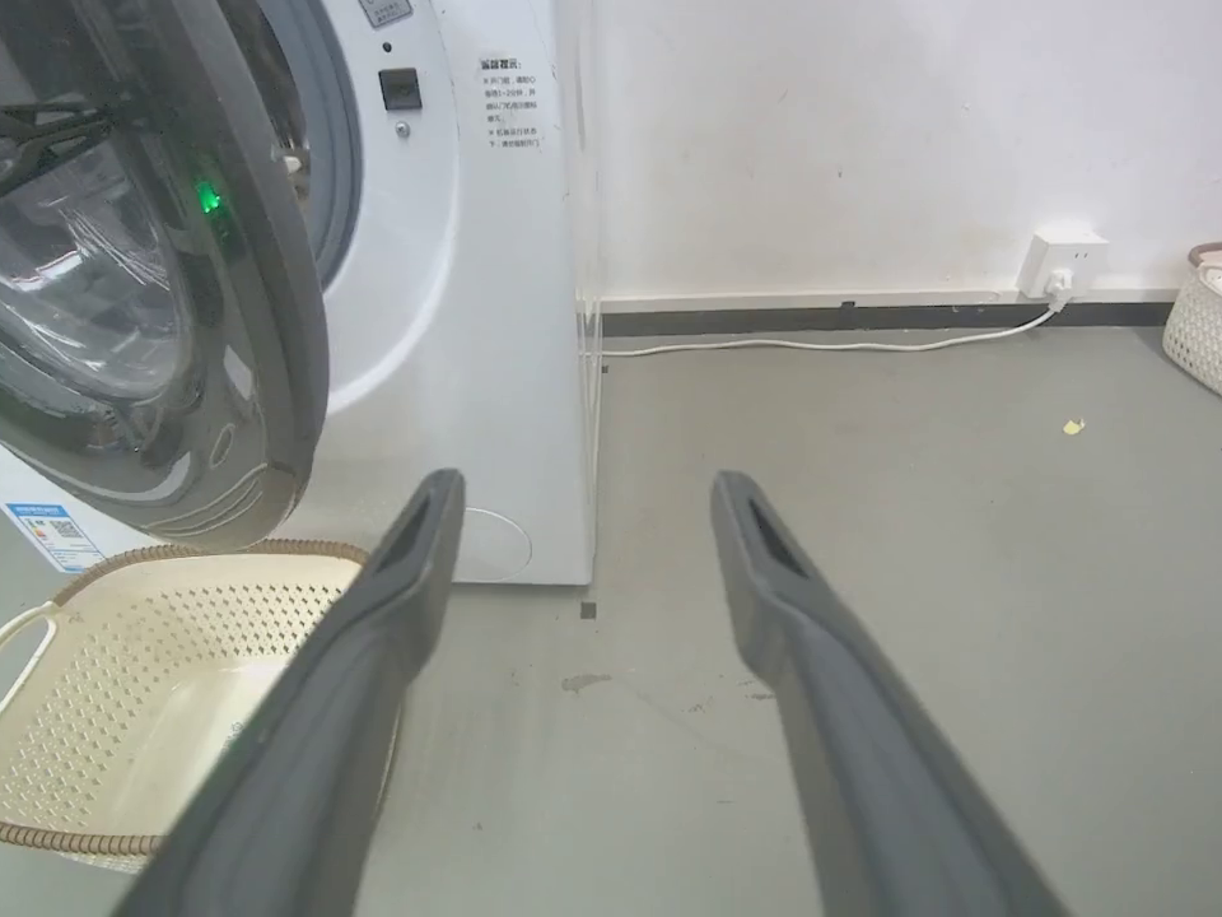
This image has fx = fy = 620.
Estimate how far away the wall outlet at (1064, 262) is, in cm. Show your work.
Actual size ≈ 11.1 cm
Opposite edges: (1025, 262), (1105, 262)
Size in the image = 1105 - 1025 = 80 px
Distance from the camera = focal length × actual size / size in the image = 620 × 11.1 / 80 = 86.0 cm
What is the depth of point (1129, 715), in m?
0.530
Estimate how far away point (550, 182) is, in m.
0.377
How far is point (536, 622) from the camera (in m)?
0.649
